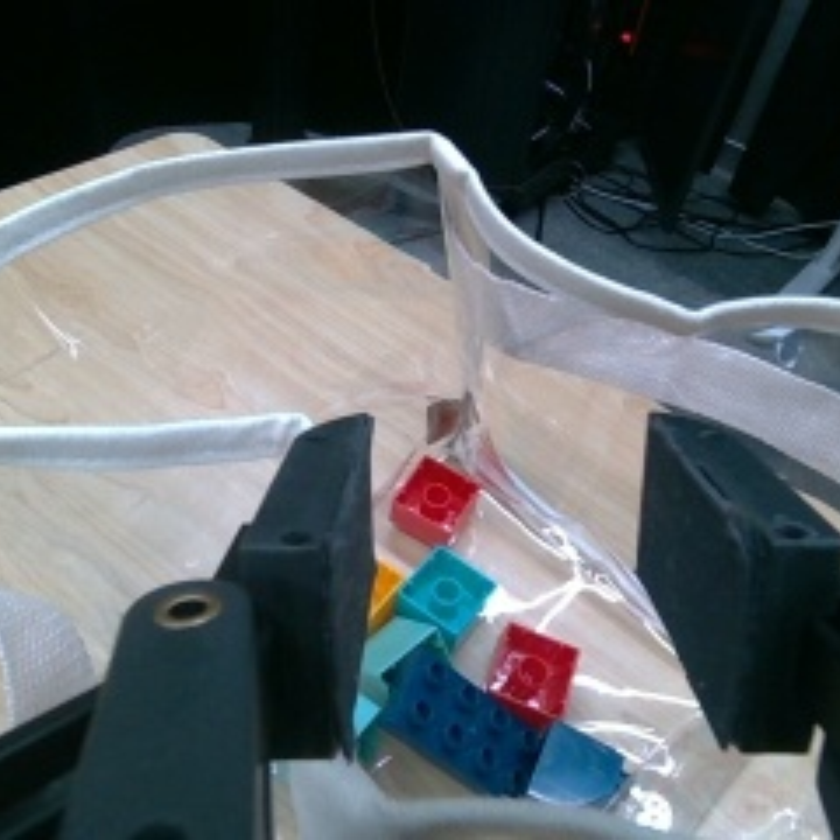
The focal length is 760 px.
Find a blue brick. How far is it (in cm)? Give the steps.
Pixel: (446, 719)
Edge pixels: (396, 679), (528, 777)
Apparent size = √((528 - 396)² + (777 - 679)²) = 164 px
True size ≈ 6.0 cm
Depth = focal length · true size / apparent size = 760 · 6.0 / 164 = 27.8 cm
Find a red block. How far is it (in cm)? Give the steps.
Pixel: (533, 666)
Edge pixels: (515, 714), (548, 637)
Apparent size = √((548 - 515)² + (714 - 637)²) = 84 px
True size ≈ 3.5 cm
Depth = focal length · true size / apparent size = 760 · 3.5 / 84 = 31.7 cm
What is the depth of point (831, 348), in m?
0.213
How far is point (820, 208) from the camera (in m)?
1.879
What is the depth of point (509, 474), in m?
0.385
